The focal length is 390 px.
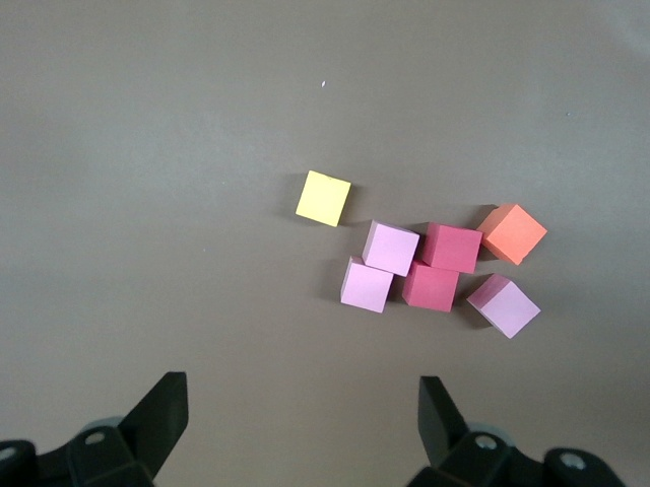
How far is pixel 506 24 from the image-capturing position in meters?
0.558

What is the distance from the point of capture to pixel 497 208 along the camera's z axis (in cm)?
59.4

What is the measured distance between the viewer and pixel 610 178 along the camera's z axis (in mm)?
586

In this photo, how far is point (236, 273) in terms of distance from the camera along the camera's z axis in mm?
612

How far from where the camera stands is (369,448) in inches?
25.53

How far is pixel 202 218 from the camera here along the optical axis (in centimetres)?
60.1

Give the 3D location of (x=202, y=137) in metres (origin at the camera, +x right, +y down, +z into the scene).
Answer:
(-0.187, -0.164, 0.584)

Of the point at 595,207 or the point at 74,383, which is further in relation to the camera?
the point at 74,383

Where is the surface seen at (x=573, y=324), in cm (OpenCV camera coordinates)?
(38.7, 12.1, 61.6)

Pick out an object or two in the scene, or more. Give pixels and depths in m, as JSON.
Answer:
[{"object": "orange block", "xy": [512, 233], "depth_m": 0.540}, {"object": "brown table", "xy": [152, 152], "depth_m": 0.588}, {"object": "yellow block", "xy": [325, 198], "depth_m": 0.536}]

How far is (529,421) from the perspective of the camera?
0.638 metres

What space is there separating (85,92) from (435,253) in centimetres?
56.1

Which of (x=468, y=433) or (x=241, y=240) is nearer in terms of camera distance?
(x=468, y=433)

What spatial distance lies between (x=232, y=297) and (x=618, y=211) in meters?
0.606

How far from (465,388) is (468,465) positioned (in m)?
0.594

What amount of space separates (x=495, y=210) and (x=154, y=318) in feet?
1.811

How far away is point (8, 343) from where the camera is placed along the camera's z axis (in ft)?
2.071

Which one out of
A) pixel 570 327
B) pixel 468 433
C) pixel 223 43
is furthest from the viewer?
pixel 570 327
